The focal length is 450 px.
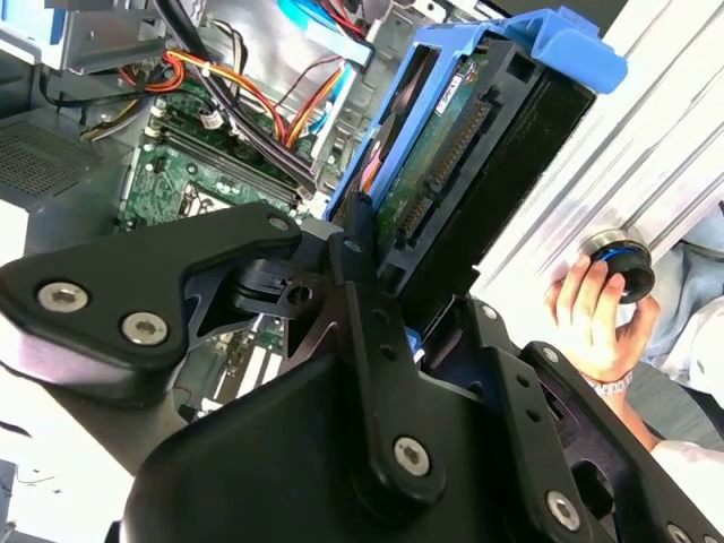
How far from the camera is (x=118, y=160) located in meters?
0.410

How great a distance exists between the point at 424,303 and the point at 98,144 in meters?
0.402

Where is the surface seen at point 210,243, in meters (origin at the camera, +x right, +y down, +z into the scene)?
(-0.031, -0.005, 0.093)

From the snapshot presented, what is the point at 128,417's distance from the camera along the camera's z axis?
0.066 m

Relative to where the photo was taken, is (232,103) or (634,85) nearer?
(232,103)

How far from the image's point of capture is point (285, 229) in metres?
0.112

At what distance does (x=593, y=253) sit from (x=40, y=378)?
1.576 ft

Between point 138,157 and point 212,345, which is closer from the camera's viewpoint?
point 138,157

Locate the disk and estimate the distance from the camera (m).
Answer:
(475, 147), 0.105 m

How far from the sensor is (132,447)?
0.063 m

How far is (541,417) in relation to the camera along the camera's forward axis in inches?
3.40

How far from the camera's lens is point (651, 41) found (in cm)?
37.2

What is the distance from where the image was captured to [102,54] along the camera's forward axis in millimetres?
285

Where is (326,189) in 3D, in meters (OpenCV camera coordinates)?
(-0.028, -0.063, 0.358)

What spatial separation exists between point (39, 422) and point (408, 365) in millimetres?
59

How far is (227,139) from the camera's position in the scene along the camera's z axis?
0.392m

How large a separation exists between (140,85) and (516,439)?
38.5 centimetres
